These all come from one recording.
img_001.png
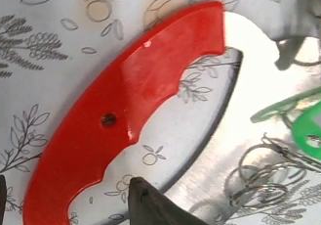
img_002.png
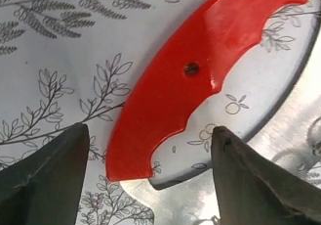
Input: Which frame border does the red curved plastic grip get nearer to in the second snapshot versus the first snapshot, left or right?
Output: right
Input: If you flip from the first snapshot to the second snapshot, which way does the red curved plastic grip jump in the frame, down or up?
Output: up
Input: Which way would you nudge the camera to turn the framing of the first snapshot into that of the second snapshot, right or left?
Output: left
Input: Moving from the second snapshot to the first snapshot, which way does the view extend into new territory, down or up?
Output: up
